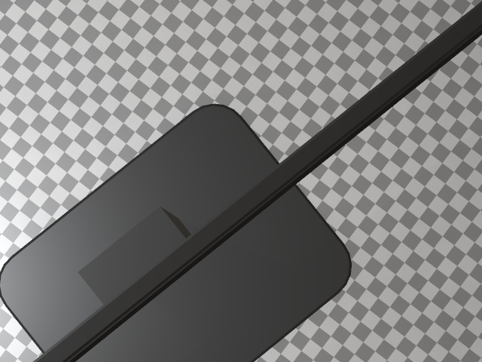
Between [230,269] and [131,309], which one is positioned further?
[230,269]

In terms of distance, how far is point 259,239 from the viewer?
970 mm

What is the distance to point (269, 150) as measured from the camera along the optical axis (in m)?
0.983

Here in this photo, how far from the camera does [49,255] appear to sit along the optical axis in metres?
0.968

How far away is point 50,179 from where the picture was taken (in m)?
0.980

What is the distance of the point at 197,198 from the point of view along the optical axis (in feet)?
3.186

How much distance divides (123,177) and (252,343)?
0.499 feet

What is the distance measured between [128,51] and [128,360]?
22.6 cm

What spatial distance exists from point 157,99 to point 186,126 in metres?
0.032

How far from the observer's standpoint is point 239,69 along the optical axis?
986 millimetres

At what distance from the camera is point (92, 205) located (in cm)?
97.0

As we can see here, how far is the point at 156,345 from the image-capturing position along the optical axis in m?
0.965

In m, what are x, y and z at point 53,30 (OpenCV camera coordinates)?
(-0.139, -0.111, 0.986)

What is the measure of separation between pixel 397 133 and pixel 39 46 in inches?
10.69

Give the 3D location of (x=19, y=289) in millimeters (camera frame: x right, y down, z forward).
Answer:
(-160, 78, 966)

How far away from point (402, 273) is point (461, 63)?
0.528 ft

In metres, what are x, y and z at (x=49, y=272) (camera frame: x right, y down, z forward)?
(-0.139, 0.066, 0.967)

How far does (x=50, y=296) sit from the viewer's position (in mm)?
966

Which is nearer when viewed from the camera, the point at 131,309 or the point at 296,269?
the point at 131,309

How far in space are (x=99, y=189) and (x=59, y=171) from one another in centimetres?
3.5
